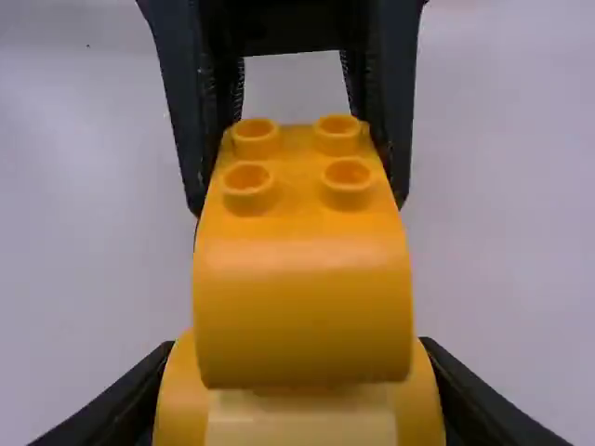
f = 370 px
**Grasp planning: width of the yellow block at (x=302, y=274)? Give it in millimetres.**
32 millimeters

